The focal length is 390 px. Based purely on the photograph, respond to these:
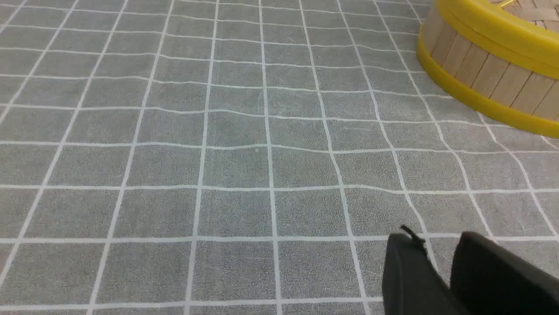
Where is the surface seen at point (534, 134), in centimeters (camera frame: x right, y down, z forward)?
(21.8, -2.4, 34.1)

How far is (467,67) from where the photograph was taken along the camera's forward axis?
1.162 feet

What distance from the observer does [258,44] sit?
0.395m

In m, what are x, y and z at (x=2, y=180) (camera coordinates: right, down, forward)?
(-0.171, 0.011, 0.243)

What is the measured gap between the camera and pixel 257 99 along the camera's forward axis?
0.332 metres

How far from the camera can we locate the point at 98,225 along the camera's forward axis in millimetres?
229

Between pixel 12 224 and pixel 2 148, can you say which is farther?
pixel 2 148

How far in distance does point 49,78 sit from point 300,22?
0.256 m

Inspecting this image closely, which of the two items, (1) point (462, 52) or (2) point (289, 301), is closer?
(2) point (289, 301)

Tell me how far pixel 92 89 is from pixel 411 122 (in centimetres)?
26.1

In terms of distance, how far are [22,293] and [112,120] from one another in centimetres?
13.5

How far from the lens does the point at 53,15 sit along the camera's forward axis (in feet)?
1.261

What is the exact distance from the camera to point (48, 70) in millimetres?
324

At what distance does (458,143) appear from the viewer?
1.056 ft

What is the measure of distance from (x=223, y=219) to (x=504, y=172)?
21.6 centimetres

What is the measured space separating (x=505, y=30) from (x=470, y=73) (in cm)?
4.6

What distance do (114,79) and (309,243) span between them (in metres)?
0.213

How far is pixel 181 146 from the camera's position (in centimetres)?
28.2

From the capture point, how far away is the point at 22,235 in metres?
0.219

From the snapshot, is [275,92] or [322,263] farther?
[275,92]

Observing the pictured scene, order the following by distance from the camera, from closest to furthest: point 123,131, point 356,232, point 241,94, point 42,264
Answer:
point 42,264, point 356,232, point 123,131, point 241,94

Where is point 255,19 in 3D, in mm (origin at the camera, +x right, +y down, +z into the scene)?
(-29, -156, 432)

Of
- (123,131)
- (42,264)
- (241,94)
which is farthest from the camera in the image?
(241,94)
